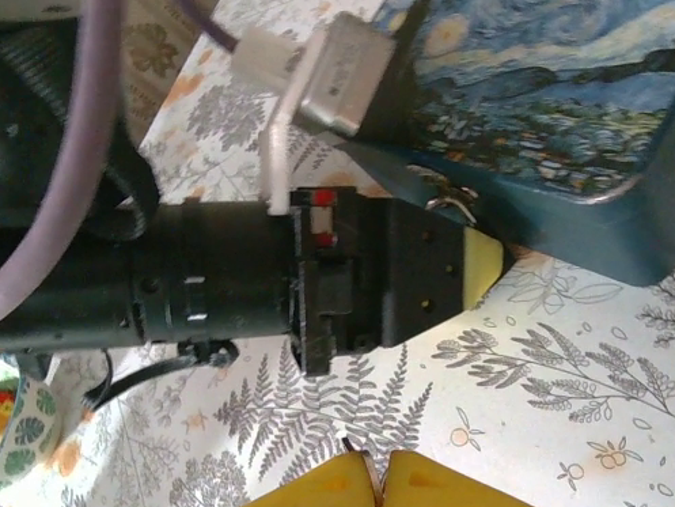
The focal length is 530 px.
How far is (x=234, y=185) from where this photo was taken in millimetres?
457

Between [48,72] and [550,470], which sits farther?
[550,470]

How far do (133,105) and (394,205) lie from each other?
60.2 centimetres

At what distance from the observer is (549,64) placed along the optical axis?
0.194m

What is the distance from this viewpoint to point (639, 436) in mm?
186

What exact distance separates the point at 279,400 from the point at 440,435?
111 mm

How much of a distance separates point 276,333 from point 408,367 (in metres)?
0.089

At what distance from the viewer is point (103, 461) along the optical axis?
399mm

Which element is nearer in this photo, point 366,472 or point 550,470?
point 366,472

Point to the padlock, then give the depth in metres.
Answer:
(454,203), 0.220 metres

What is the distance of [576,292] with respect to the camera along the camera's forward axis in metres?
0.227

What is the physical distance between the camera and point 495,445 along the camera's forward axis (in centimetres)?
22.0

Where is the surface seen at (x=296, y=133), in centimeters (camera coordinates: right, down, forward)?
(-3.2, -9.4, 42.8)

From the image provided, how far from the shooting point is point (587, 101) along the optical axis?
176 mm

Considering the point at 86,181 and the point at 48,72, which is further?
the point at 48,72

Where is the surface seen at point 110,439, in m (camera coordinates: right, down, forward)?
(-0.173, 0.142, 0.406)

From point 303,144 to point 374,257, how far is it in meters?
0.227

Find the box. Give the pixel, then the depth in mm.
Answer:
[584, 79], 181 mm

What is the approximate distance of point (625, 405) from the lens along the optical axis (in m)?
0.194
